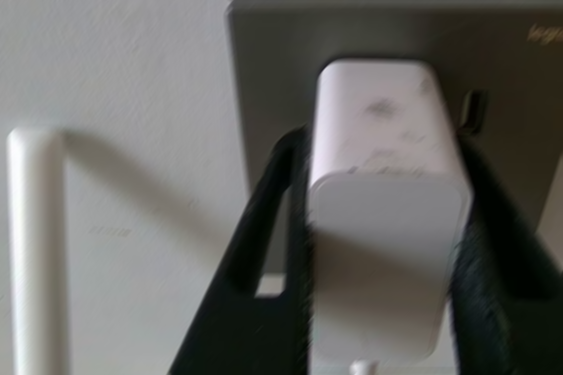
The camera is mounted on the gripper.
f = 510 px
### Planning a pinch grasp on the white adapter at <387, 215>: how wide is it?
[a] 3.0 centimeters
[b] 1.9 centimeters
a

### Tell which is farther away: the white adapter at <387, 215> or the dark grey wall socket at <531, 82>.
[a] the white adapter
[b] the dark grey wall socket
b

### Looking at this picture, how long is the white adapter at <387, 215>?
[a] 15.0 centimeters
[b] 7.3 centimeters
b

